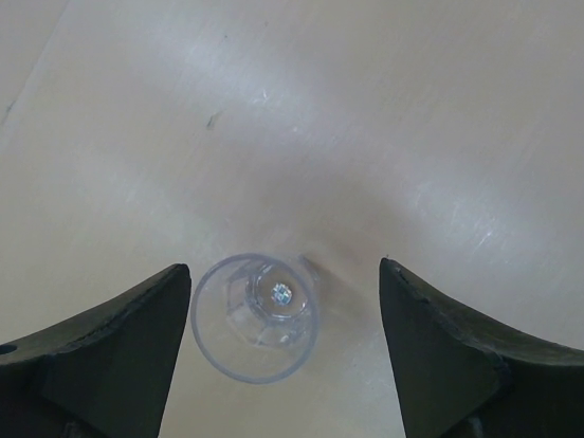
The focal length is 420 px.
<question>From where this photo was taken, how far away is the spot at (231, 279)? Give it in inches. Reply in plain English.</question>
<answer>The spot at (231, 279) is at a depth of 10.9 in.</answer>
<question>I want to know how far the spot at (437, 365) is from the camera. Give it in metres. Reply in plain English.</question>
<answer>The spot at (437, 365) appears at a camera distance of 0.086 m.</answer>
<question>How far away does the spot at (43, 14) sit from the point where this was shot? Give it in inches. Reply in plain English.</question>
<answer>From where the picture was taken, the spot at (43, 14) is about 11.6 in away.</answer>
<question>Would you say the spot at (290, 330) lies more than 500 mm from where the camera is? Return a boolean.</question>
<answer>False</answer>
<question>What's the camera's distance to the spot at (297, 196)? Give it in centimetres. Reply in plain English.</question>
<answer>The camera sees the spot at (297, 196) at a depth of 26.5 cm.</answer>
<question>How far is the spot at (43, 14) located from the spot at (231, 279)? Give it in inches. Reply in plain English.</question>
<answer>The Euclidean distance from the spot at (43, 14) to the spot at (231, 279) measures 9.1 in.</answer>
